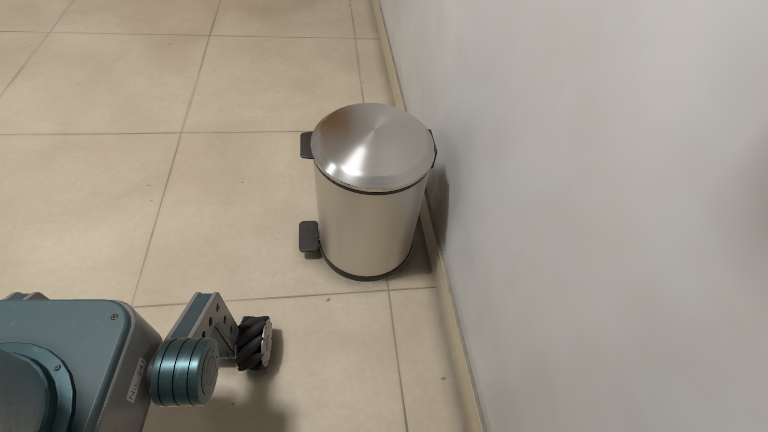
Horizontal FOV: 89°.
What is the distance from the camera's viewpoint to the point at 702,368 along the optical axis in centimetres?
29.5

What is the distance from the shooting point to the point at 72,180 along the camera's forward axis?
3.658 feet

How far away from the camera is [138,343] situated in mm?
509

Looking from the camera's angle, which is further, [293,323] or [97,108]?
[97,108]

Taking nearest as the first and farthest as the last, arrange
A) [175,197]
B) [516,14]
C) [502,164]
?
1. [516,14]
2. [502,164]
3. [175,197]

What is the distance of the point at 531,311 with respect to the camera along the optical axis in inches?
21.45

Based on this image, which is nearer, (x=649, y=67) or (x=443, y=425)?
(x=649, y=67)

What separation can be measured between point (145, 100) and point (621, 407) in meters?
1.540

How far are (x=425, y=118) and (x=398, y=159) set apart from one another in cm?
37.6

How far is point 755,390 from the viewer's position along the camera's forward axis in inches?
10.16

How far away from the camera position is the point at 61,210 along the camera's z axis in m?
1.051

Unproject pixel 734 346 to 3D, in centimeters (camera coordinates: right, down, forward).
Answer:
(24.1, 9.0, 27.0)

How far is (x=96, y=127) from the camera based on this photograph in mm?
1251

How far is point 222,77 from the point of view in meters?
1.462

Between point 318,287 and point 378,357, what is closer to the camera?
point 378,357

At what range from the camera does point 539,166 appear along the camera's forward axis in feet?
1.662

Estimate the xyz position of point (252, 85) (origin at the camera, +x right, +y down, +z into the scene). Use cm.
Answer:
(-48.4, -48.0, 144.8)

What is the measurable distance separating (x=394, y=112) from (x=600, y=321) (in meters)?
0.560

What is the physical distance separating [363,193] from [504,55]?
325 millimetres

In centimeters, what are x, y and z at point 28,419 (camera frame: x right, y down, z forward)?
(-34.8, 19.9, 38.5)

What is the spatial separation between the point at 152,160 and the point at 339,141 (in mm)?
755

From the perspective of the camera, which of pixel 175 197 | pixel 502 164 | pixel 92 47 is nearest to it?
pixel 502 164

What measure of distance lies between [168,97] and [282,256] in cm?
79.0
